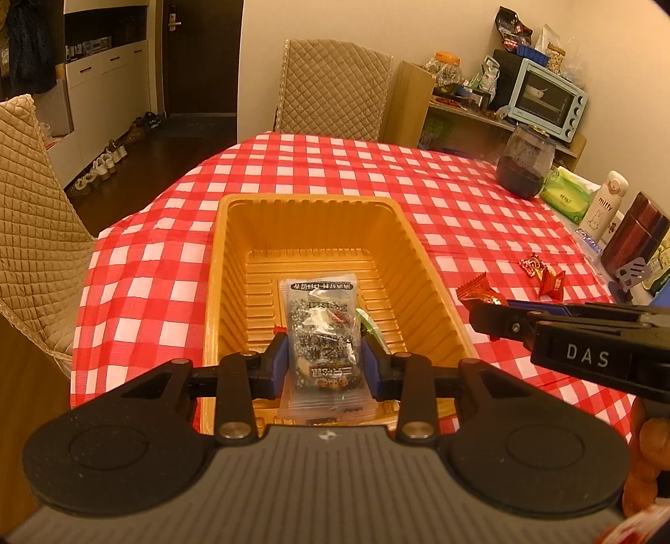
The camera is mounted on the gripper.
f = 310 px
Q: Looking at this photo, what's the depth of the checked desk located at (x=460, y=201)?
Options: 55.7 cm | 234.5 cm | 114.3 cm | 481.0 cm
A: 55.7 cm
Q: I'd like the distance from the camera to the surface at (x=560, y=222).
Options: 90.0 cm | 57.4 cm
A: 57.4 cm
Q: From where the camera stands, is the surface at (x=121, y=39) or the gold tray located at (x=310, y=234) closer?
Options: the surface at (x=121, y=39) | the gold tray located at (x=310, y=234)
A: the gold tray located at (x=310, y=234)
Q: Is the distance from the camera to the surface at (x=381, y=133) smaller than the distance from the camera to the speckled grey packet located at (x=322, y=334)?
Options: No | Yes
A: No
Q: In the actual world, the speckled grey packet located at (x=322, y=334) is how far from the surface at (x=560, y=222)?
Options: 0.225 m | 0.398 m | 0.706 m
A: 0.706 m
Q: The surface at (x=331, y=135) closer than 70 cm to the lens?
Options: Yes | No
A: No
